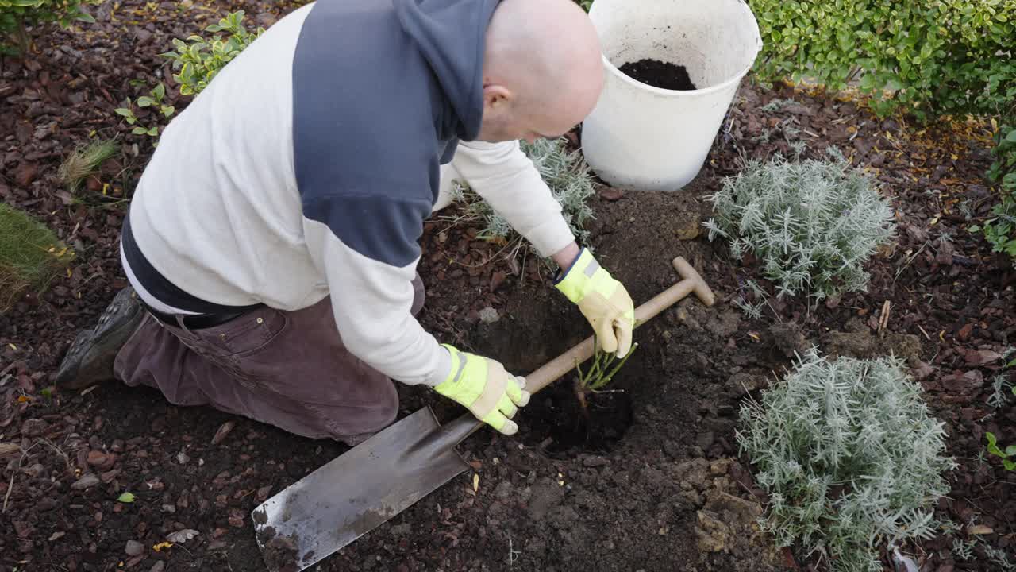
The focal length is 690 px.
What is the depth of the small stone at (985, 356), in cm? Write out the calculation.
Endpoints: (965, 358), (1001, 356)
Real size ≈ 12.8 cm
Size in the image = √((1001 - 965)² + (358 - 356)²) = 36 px
Depth = focal length · real size / size in the image = 690 · 12.8 / 36 = 245.3 cm
